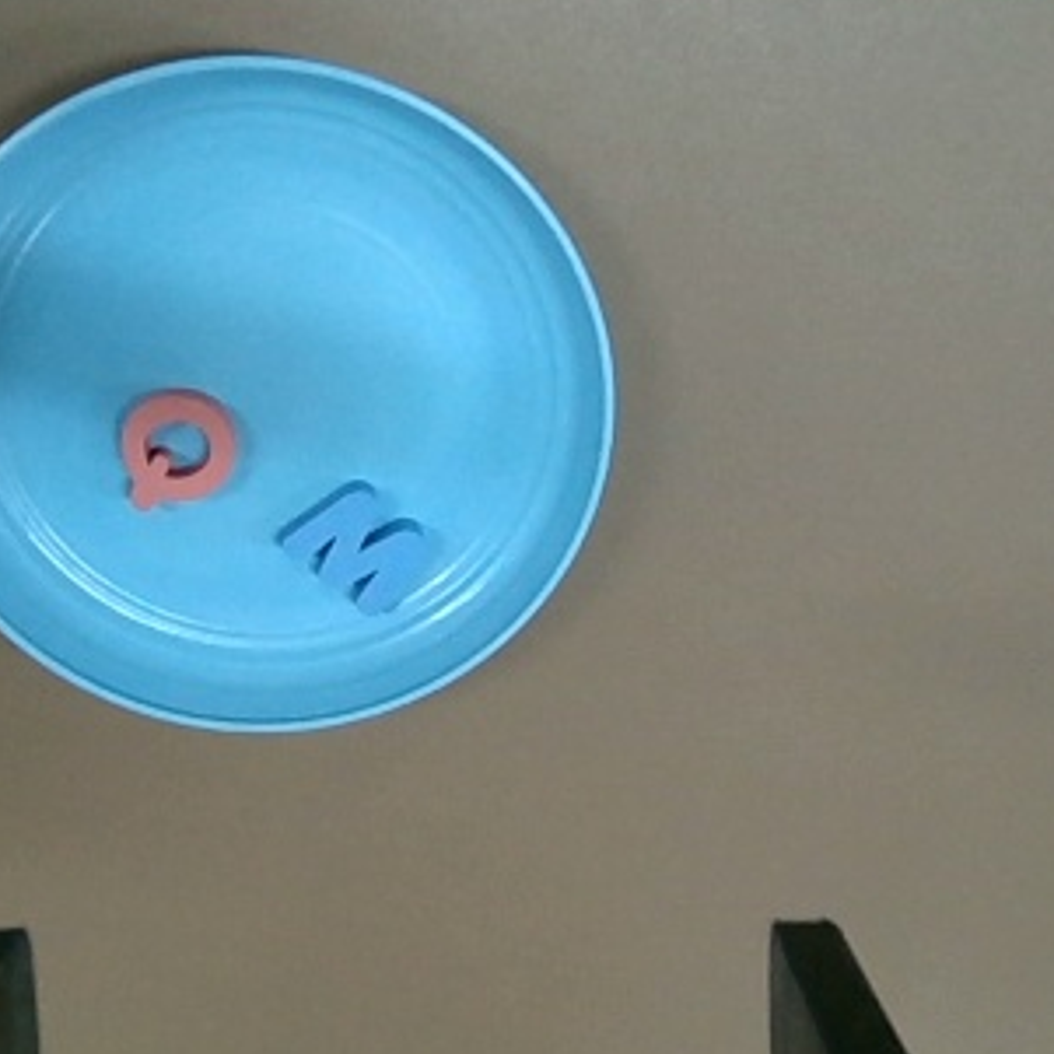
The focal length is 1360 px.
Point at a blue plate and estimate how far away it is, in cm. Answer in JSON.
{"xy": [257, 232], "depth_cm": 37.6}
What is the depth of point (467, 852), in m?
0.463
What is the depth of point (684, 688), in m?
0.447
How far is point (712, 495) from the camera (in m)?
0.423
